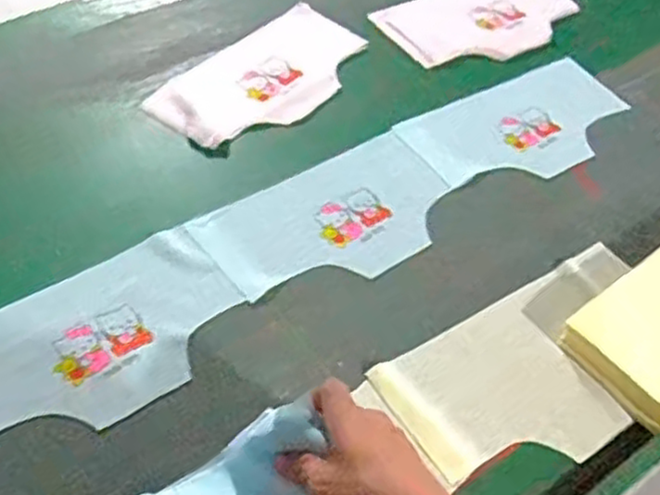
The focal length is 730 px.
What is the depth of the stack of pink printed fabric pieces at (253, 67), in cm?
87.2
